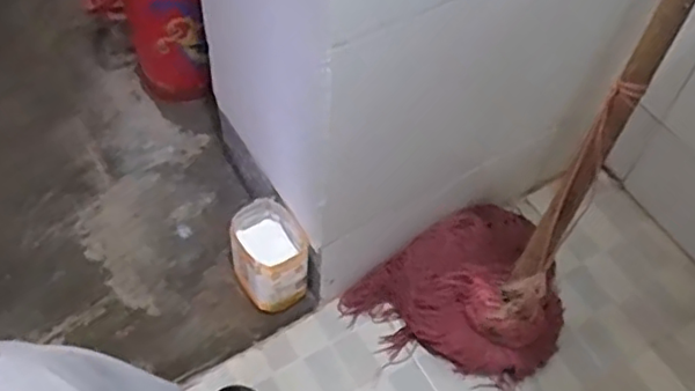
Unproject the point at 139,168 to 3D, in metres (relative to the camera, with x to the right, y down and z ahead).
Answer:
(-0.323, -0.042, 1.105)

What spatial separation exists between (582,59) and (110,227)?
0.69 metres

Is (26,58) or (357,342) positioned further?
(26,58)

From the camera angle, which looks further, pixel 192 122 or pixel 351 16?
pixel 192 122

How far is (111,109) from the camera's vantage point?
1.12 meters

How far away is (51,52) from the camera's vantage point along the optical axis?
121.1 cm

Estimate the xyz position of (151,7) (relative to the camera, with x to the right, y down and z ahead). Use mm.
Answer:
(-277, -265, 1004)

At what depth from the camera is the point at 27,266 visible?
3.210 ft

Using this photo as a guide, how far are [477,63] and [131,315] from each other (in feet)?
1.85

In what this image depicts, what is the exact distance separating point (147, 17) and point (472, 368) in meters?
0.66

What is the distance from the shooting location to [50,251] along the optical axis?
3.253 feet

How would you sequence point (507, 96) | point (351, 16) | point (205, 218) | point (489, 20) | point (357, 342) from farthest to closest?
point (205, 218), point (357, 342), point (507, 96), point (489, 20), point (351, 16)

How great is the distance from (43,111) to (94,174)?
0.484 feet

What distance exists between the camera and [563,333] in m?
0.97

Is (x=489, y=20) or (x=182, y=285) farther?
(x=182, y=285)

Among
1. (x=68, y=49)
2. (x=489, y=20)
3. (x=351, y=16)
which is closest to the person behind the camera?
(x=351, y=16)

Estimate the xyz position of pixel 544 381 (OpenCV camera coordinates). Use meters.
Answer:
(0.260, 0.245, 0.939)

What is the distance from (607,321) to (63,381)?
759 mm

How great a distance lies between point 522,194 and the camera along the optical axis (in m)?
1.08

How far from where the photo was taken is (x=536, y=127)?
92.0 centimetres

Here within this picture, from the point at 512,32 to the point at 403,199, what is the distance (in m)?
0.24

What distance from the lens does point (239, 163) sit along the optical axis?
1.04 metres

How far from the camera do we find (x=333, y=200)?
0.78 metres
